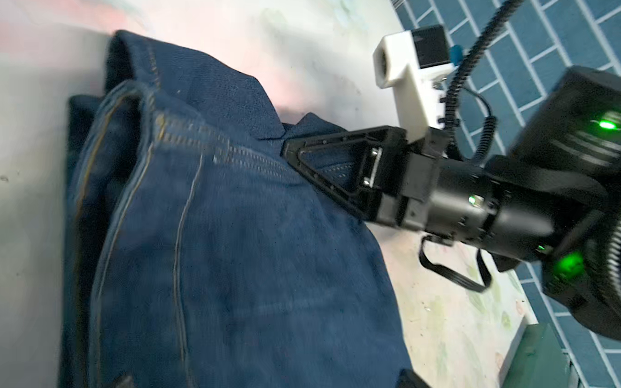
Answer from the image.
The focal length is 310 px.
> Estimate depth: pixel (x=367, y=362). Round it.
approx. 0.22 m
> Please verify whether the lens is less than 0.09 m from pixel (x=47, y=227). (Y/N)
N
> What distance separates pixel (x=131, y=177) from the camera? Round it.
approx. 0.14 m
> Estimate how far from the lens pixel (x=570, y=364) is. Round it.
approx. 0.62 m
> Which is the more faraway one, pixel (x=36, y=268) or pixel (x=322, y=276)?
pixel (x=322, y=276)
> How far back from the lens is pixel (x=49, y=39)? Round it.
approx. 0.16 m
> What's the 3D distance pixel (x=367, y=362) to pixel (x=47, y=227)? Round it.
approx. 0.21 m
